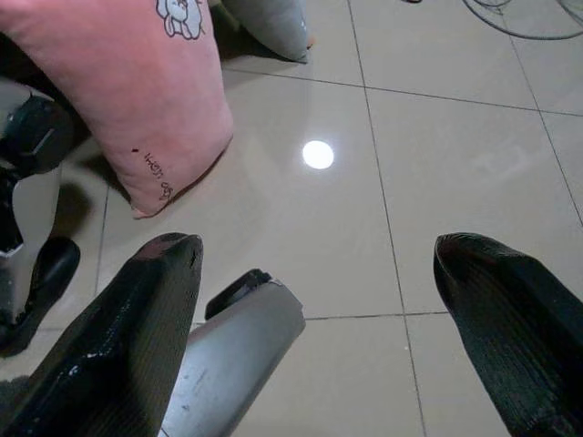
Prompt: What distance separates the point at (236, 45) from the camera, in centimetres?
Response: About 89.0 cm.

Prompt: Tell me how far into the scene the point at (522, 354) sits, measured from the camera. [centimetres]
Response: 6.8 cm.

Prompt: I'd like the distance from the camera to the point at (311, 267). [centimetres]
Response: The camera is 72.0 cm from the point at (311, 267).

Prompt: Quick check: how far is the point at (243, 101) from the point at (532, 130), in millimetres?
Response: 792 mm

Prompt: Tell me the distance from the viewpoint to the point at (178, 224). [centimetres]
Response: Looks like 69.1 cm.

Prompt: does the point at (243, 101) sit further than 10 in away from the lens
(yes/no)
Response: yes

